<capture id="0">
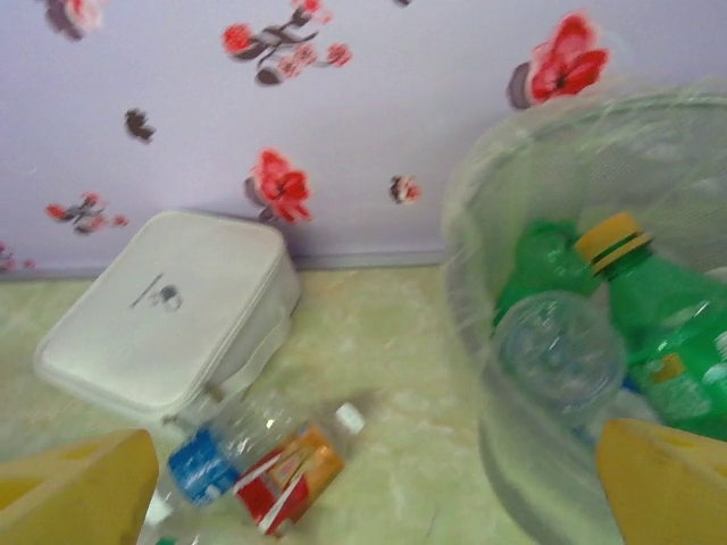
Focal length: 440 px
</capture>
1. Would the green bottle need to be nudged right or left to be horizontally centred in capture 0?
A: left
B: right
A
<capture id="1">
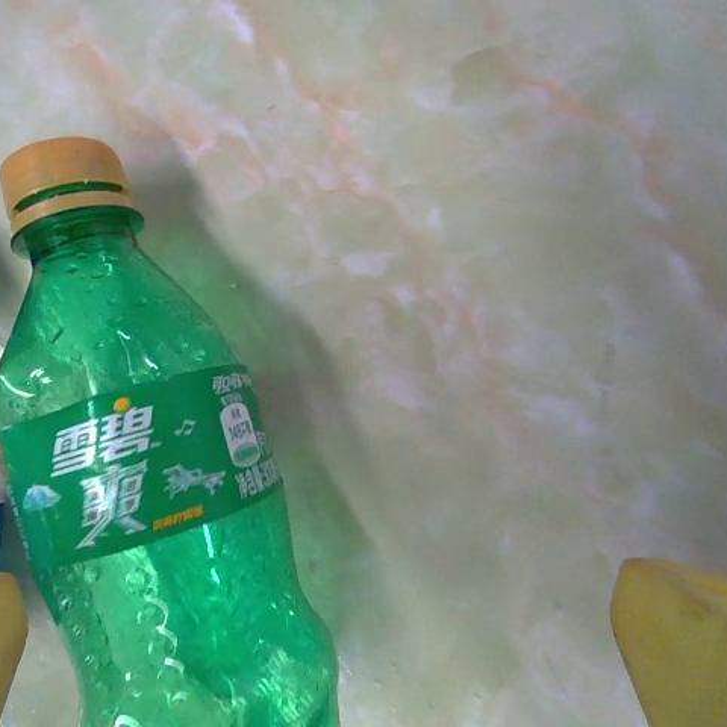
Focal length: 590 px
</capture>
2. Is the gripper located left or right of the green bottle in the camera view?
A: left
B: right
B
